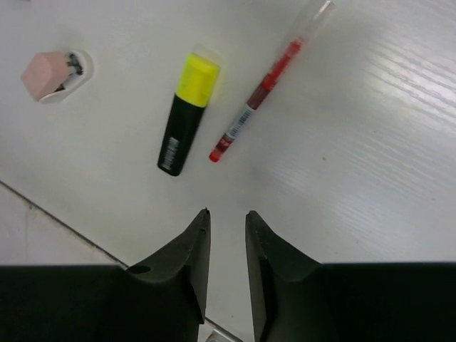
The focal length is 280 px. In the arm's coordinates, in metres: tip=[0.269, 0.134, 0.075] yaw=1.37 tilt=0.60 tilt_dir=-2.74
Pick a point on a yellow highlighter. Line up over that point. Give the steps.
Yellow highlighter: pixel (200, 73)
Going straight down, the gripper lands at: (269, 162)
Error right in the image ≈ -0.052 m
Error up in the image ≈ 0.069 m
Image right, in the arm's axes = (cos(yaw), sin(yaw)) = (cos(1.37), sin(1.37)) = (0.199, 0.980)
Image up, in the arm's axes = (-sin(yaw), cos(yaw)) = (-0.980, 0.199)
Move = error right × image right + error up × image up = -0.052 × (0.199, 0.980) + 0.069 × (-0.980, 0.199) = (-0.078, -0.037) m
Target = tip + move = (0.269, 0.134) + (-0.078, -0.037) = (0.191, 0.097) m
Length of the move = √((-0.078)² + (-0.037)²) = 0.086 m
Lined up to begin with (within 0.02 m)? 0.086 ≥ 0.02, so no
